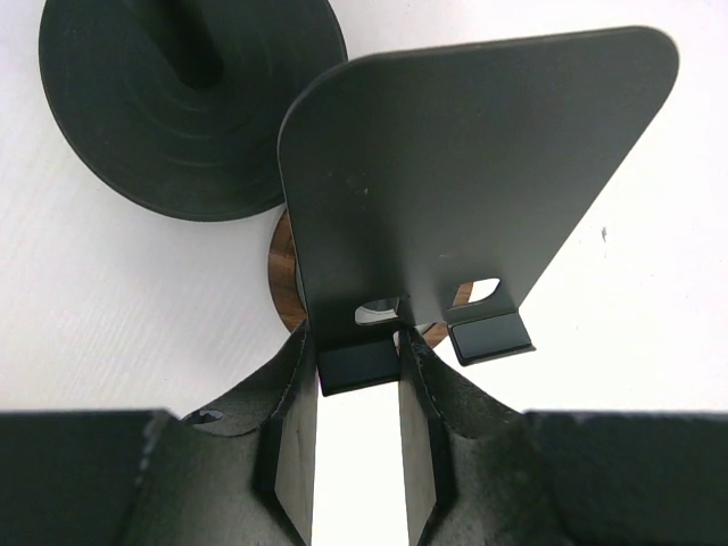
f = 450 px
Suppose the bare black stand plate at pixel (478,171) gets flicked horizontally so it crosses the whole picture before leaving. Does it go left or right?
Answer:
Left
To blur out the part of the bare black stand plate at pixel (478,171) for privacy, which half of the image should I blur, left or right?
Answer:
Right
